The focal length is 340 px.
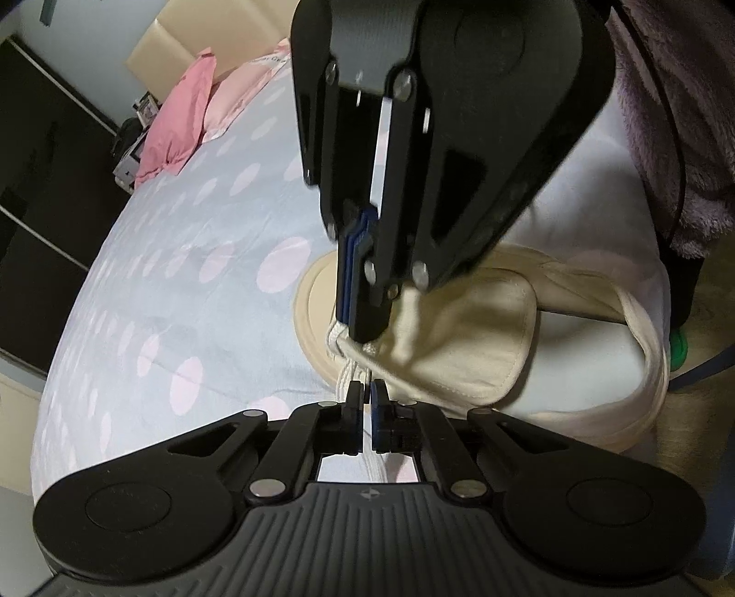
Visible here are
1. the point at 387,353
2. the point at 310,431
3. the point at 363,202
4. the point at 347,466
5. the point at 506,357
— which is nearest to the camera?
the point at 310,431

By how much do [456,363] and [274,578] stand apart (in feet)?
0.49

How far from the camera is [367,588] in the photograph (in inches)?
1.34

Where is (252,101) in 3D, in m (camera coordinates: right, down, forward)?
(-0.335, -0.596, 0.822)

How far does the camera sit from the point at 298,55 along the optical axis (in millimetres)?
110

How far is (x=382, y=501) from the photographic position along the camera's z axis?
56mm

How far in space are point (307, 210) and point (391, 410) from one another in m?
0.32

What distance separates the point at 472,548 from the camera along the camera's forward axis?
0.135 ft

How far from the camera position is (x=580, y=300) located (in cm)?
14.6

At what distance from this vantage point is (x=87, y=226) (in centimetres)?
165.8

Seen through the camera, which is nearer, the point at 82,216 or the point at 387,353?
the point at 387,353

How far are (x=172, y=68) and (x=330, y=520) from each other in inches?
68.21

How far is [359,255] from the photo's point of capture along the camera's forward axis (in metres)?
0.12

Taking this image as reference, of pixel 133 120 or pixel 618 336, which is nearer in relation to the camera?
pixel 618 336

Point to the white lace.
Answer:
[347, 380]

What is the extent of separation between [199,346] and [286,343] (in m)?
0.15

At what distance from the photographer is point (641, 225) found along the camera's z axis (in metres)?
0.20

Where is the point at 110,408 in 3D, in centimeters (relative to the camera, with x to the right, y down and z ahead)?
(-44.4, 17.3, 45.0)
